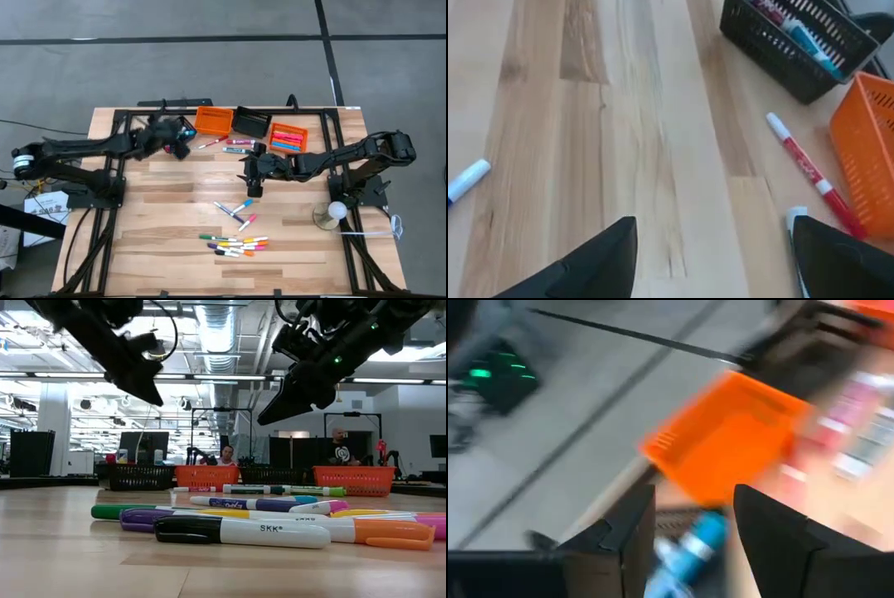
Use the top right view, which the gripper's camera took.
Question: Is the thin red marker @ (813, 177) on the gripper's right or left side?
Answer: right

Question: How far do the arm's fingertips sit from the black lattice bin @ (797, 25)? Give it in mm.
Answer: 350 millimeters

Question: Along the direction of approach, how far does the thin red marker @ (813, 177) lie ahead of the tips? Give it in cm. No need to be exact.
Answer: 18 centimeters

